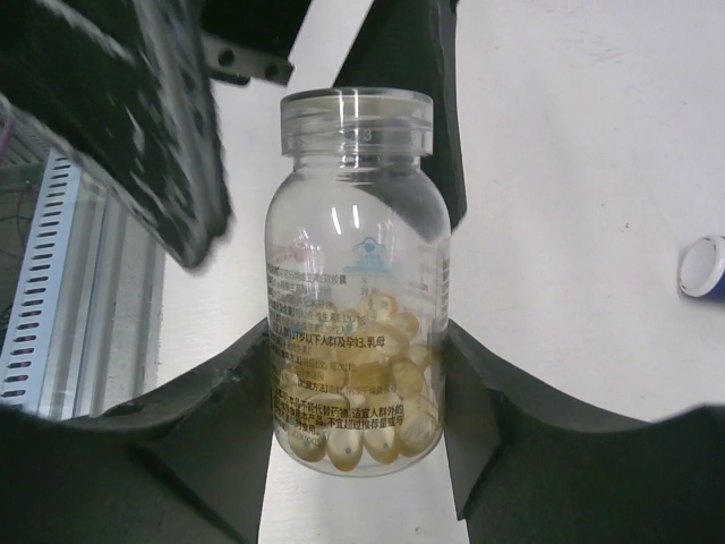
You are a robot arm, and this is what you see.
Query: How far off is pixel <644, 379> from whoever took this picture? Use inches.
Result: 13.2
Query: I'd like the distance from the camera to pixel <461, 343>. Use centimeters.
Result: 11.7
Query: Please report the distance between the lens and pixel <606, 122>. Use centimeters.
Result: 44.3
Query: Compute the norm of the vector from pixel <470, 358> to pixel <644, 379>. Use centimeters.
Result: 30.2
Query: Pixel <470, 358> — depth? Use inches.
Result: 4.2
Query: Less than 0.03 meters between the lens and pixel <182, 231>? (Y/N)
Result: N
